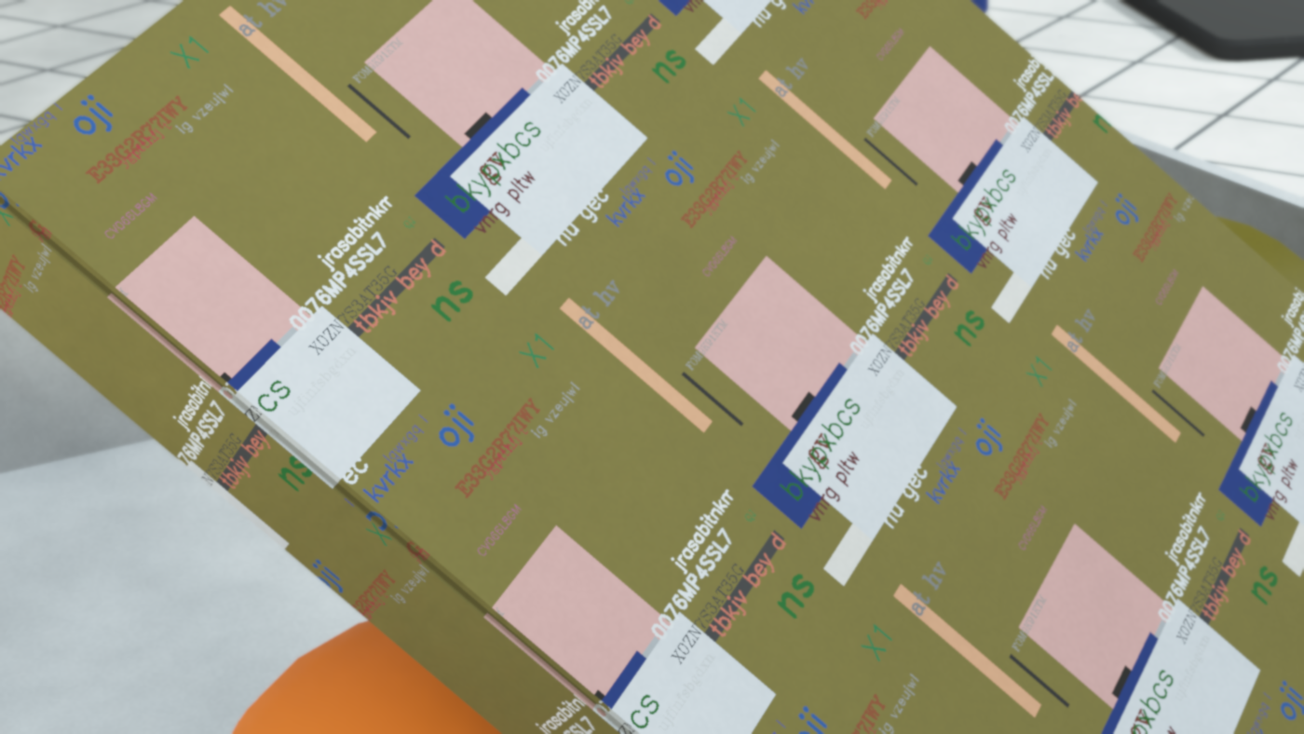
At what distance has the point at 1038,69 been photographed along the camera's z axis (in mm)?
317

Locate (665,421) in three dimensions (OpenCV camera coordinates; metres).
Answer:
(0.002, 0.007, 0.254)

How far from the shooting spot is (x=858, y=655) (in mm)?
250

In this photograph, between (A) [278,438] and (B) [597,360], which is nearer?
(A) [278,438]

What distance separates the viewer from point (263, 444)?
231 mm

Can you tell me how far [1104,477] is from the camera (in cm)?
28.3

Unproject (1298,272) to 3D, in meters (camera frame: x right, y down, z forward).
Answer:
(0.108, -0.016, 0.351)

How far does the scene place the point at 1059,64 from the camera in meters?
0.796

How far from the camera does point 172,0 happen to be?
0.935m

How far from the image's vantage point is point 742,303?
0.880ft

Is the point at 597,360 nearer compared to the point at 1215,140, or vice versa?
the point at 597,360

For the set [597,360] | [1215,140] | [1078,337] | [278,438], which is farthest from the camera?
[1215,140]

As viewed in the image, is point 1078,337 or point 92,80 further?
point 1078,337

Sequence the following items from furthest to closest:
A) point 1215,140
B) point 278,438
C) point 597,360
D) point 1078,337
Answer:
point 1215,140, point 1078,337, point 597,360, point 278,438

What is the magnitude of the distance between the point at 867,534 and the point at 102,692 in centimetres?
19.1

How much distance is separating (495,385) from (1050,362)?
0.085 m

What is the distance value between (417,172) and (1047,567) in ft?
0.312

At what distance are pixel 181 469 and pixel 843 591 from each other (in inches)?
10.38

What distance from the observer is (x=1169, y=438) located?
0.292 m

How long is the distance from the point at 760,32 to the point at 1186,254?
0.242ft

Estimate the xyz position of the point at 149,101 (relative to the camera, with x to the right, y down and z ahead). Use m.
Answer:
(-0.058, -0.030, 0.241)

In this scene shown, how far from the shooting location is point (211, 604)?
0.424m

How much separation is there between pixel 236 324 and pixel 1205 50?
0.636m
